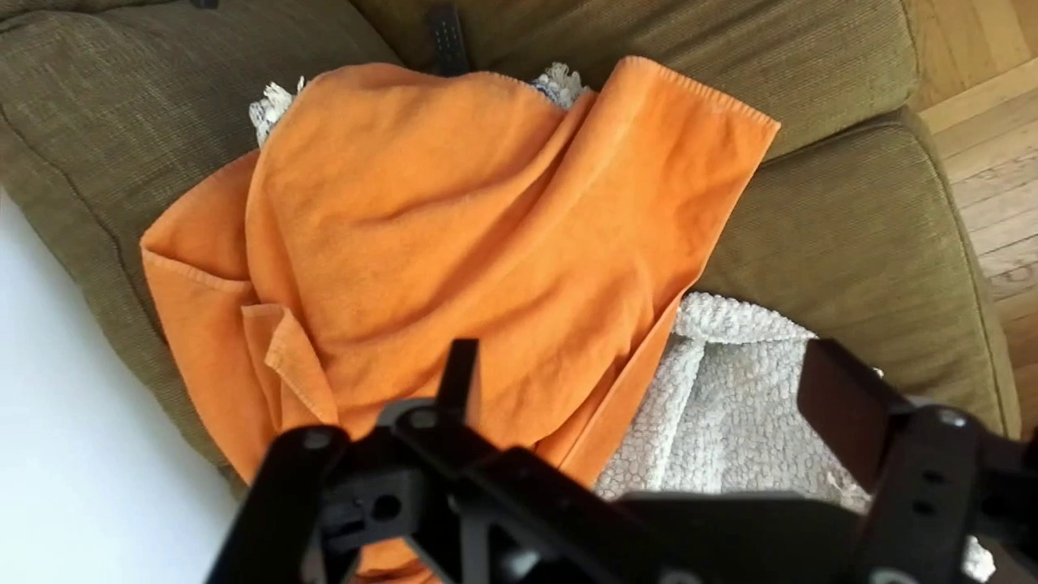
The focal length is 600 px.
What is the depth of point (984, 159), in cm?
111.7
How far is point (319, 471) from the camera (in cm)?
9.9
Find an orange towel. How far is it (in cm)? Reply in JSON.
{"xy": [462, 212], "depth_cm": 62.2}
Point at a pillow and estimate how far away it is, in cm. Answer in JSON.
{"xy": [271, 111], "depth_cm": 60.3}
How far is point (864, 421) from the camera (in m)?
0.129
